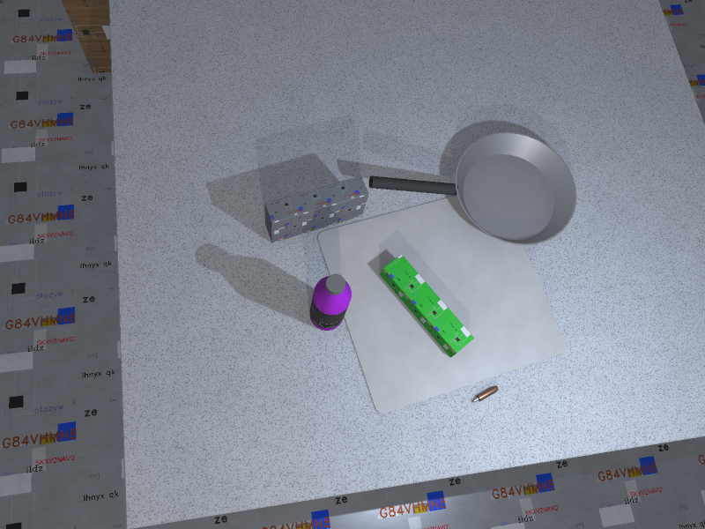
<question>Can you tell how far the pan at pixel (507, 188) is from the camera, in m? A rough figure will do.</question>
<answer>Its depth is about 1.3 m.</answer>
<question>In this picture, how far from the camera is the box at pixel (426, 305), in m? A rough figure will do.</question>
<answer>1.1 m or so.</answer>
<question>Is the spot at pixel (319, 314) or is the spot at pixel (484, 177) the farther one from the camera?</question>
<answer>I'd go with the spot at pixel (484, 177).</answer>
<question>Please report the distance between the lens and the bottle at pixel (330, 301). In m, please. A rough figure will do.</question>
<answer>The camera is 1.0 m from the bottle at pixel (330, 301).</answer>
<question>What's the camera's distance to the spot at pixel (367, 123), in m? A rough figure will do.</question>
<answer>Somewhere near 1.3 m.</answer>
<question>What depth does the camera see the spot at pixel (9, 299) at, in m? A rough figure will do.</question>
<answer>It's about 1.7 m away.</answer>
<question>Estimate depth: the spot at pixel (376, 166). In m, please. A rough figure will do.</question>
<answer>1.2 m, roughly.</answer>
